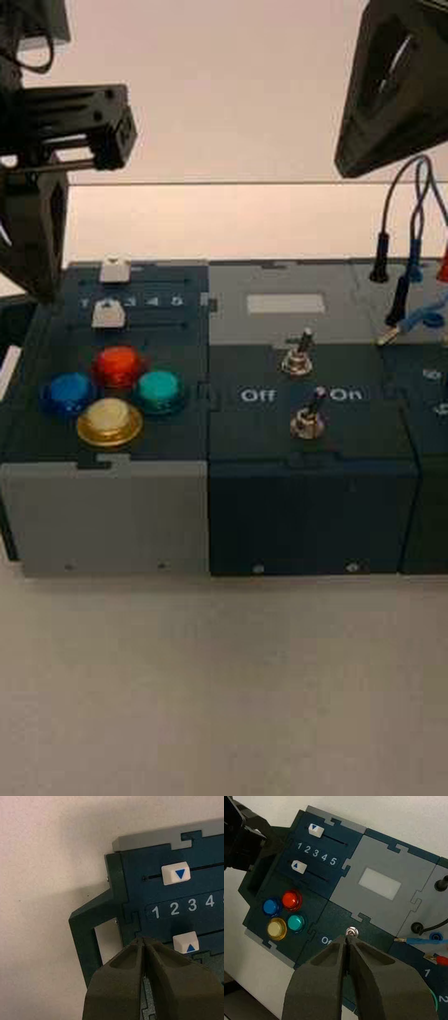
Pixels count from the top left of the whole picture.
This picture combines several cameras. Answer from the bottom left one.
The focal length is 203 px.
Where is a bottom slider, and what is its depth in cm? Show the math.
Location: (185, 942)
Endpoints: (173, 945), (198, 940)
Size in the image = √((198 - 173)² + (945 - 940)²) = 25 px
True size ≈ 2.0 cm
Depth = focal length × true size / size in the image = 203 × 2.0 / 25 = 16.2 cm
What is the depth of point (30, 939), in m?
0.239
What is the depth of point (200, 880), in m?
0.158
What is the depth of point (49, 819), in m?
0.210
